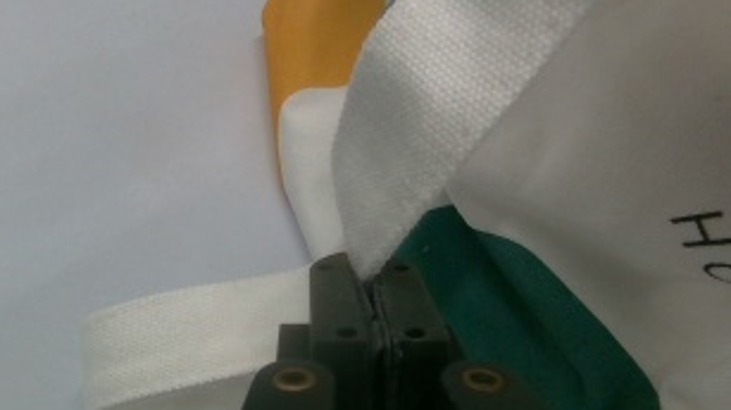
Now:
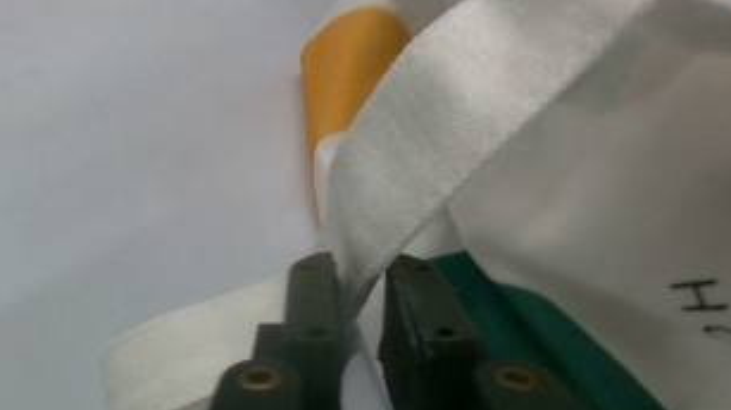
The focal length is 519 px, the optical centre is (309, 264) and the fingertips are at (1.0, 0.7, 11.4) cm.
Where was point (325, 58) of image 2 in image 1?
[286, 14]
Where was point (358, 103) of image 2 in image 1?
[323, 60]
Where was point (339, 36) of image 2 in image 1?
out of view
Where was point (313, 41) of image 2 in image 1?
out of view
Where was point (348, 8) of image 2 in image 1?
out of view
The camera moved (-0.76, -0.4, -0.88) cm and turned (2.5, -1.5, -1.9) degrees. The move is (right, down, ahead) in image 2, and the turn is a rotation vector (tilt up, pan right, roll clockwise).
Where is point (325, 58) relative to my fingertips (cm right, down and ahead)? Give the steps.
Same point in image 1: (286, 14)
Lens distortion: small
With the camera's turn undone = (286, 14) rotated by (-2.5, 1.5, 1.9) degrees = (308, 41)
Parallax in x = 308 - 325 = -17 px
Pixels from centre = 308 - 309 = -1 px
Depth = (focal length × move right - pixels from centre × move ahead) / parallax = (519 × (-0.76) - (-1) × (-0.88)) / (-17) = (-394.44 - 0.88) / (-17) = -395.32 / (-17) = 23.3 cm
Right of the camera = (x - centre x) × depth / focal length = (325 - 309) × 23.3 / 519 = 0.7 cm
Down from the camera = (y - centre y) × depth / focal length = (58 - 264) × 23.3 / 519 = -9.2 cm
From the fingertips = (right, down, depth) - fingertips = (0.7, -9.2, 23.3) - (1.0, 0.7, 11.4) = (-0.3, -9.9, 11.9) cm
Between the fingers? no
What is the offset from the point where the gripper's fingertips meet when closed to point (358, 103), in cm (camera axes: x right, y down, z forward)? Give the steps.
Same point in image 1: (323, 60)
Lens distortion: small
With the camera's turn undone = (323, 60) rotated by (-2.5, 1.5, 1.9) degrees = (343, 86)
Parallax in y = 86 - 103 = -17 px
Pixels from centre = 86 - 264 = -178 px
Depth = (focal length × move down - pixels from centre × move ahead) / parallax = (519 × (-0.4) - (-178) × (-0.88)) / (-17) = (-207.6 - 156.64) / (-17) = -364.24 / (-17) = 21.4 cm
Right of the camera = (x - centre x) × depth / focal length = (358 - 309) × 21.4 / 519 = 2.0 cm
Down from the camera = (y - centre y) × depth / focal length = (103 - 264) × 21.4 / 519 = -6.6 cm
From the fingertips = (right, down, depth) - fingertips = (2.0, -6.6, 21.4) - (1.0, 0.7, 11.4) = (1.0, -7.3, 10.0) cm
Between the fingers? no
